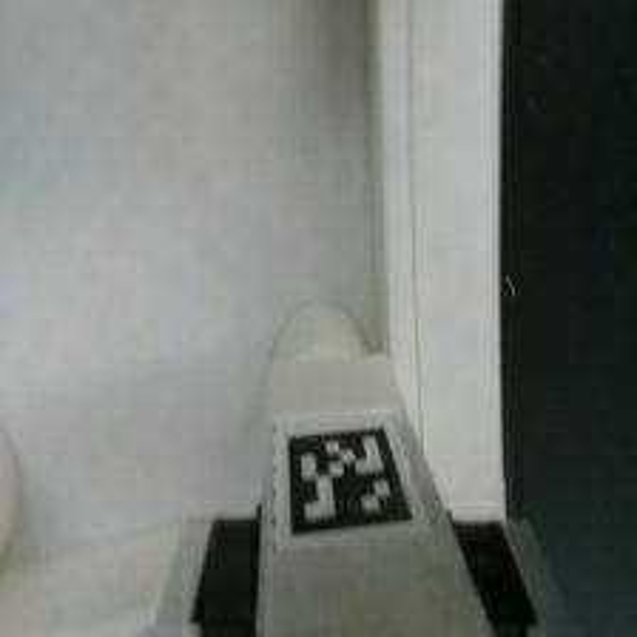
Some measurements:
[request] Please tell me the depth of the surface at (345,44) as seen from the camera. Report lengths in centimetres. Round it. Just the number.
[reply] 13
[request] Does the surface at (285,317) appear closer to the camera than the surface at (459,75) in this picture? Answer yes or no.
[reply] No.
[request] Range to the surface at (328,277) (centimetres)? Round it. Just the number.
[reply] 13
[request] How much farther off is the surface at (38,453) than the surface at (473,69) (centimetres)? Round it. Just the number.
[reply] 2
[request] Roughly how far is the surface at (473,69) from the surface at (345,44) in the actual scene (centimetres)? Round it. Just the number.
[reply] 4
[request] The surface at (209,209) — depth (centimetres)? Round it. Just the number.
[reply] 14
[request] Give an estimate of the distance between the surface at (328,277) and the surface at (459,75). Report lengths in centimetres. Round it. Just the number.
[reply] 5
